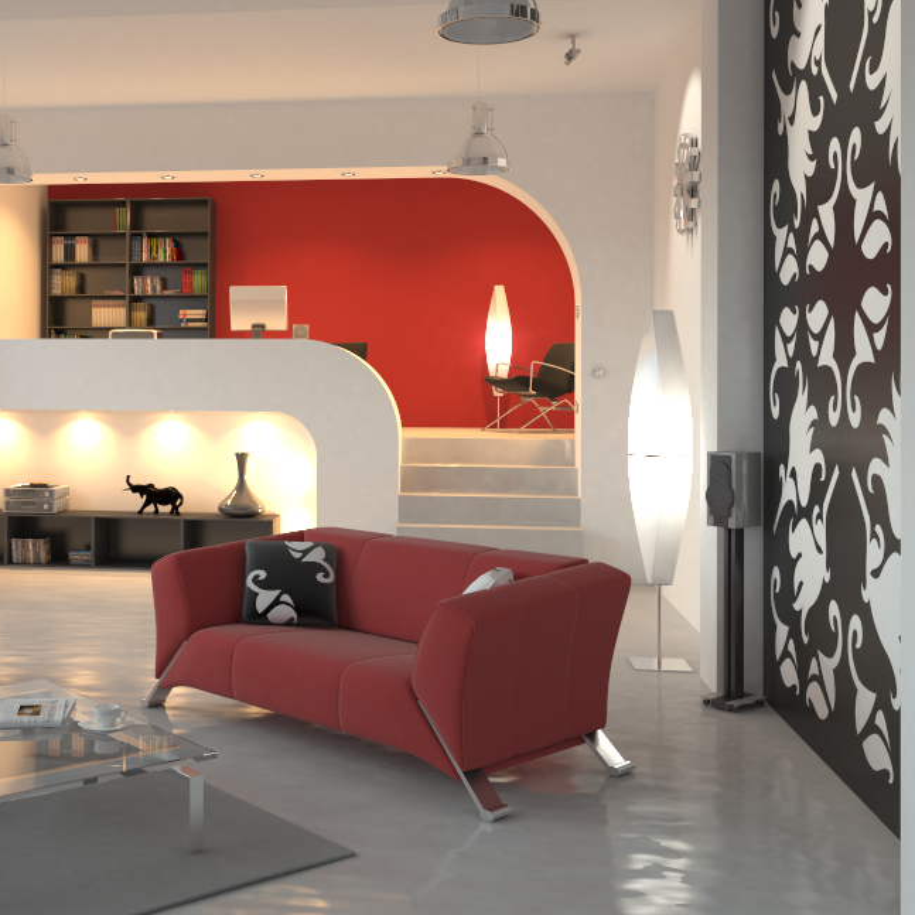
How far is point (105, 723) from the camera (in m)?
3.962
